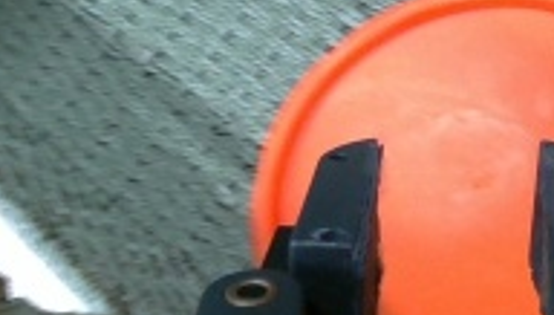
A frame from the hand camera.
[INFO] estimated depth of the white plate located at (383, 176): not in the image
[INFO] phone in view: no
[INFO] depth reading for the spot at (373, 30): 22cm
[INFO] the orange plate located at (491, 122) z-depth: 20cm
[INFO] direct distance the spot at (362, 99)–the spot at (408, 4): 4cm
